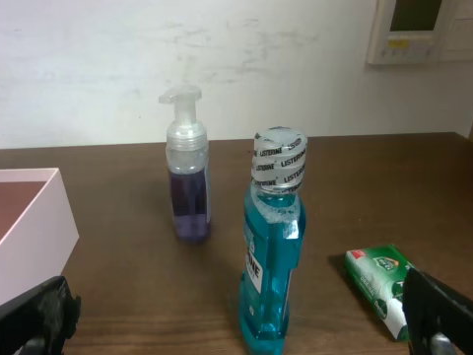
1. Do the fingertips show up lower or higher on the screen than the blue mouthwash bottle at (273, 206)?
Lower
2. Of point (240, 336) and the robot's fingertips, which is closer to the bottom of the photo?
Point (240, 336)
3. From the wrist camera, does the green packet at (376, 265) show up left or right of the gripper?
Right
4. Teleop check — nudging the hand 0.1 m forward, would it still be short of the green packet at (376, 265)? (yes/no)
Yes
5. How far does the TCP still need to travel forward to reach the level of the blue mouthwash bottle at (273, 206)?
0.09 m
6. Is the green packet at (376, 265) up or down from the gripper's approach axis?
Down
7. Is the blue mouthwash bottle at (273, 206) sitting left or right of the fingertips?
Right
